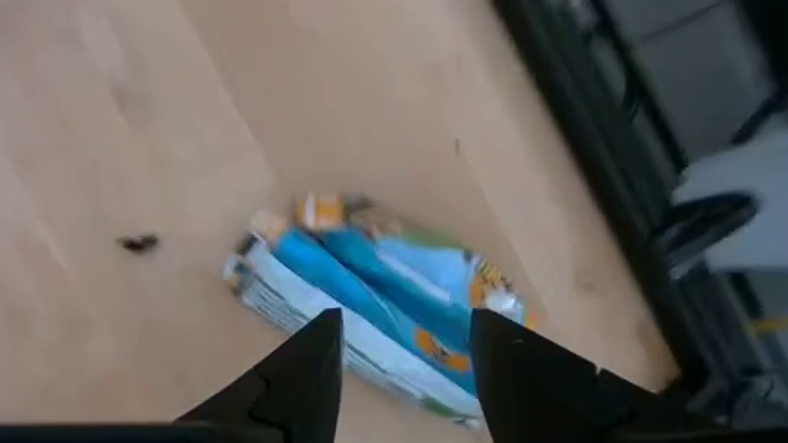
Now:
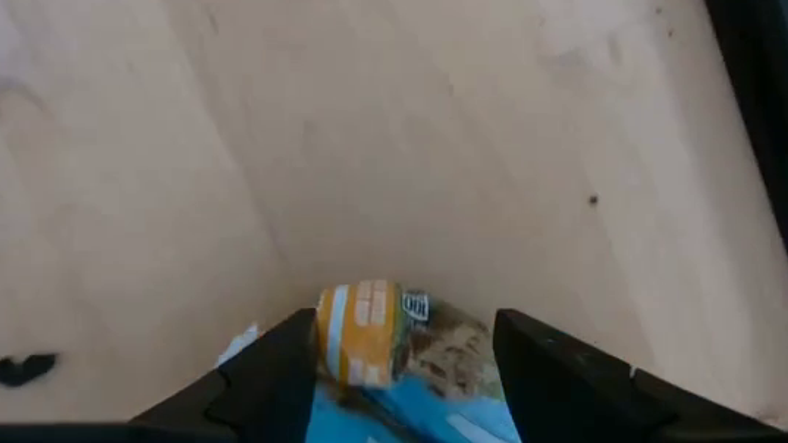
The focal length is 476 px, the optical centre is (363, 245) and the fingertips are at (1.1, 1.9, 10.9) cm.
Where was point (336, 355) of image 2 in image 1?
[311, 218]
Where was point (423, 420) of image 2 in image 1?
[361, 255]
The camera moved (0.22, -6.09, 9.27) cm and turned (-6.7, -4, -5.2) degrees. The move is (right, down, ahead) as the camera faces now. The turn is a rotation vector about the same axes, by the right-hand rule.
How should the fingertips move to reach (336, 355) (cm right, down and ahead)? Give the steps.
In image 1: (311, 218)
Lens distortion: small
Corrected for the turn = (311, 218) rotated by (6.7, 4, 5.2) degrees = (349, 159)
Disparity in y = 159 - 355 = -196 px
Pixels from centre = 159 - 245 = -86 px
Depth = (focal length × move down - pixels from centre × move ahead) / disparity = (476 × (-6.09) - (-86) × 9.27) / (-196) = (-2898.84 - (-797.22)) / (-196) = -2101.62 / (-196) = 10.7 cm
Right of the camera = (x - centre x) × depth / focal length = (336 - 363) × 10.7 / 476 = -0.6 cm
Down from the camera = (y - centre y) × depth / focal length = (355 - 245) × 10.7 / 476 = 2.5 cm
Offset = (right, down, depth) - fingertips = (-0.6, 2.5, 10.7) - (1.1, 1.9, 10.9) = (-1.7, 0.6, -0.2) cm
Would closing now pinch that exact spot? yes
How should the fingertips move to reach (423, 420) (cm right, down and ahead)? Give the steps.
In image 1: (361, 255)
Lens distortion: small
Corrected for the turn = (361, 255) rotated by (6.7, 4, 5.2) degrees = (396, 201)
Disparity in y = 201 - 420 = -219 px
Pixels from centre = 201 - 245 = -44 px
Depth = (focal length × move down - pixels from centre × move ahead) / disparity = (476 × (-6.09) - (-44) × 9.27) / (-219) = (-2898.84 - (-407.88)) / (-219) = -2490.96 / (-219) = 11.4 cm
Right of the camera = (x - centre x) × depth / focal length = (423 - 363) × 11.4 / 476 = 1.4 cm
Down from the camera = (y - centre y) × depth / focal length = (420 - 245) × 11.4 / 476 = 4.2 cm
Offset = (right, down, depth) - fingertips = (1.4, 4.2, 11.4) - (1.1, 1.9, 10.9) = (0.3, 2.3, 0.5) cm
Would closing now pinch that exact spot? no
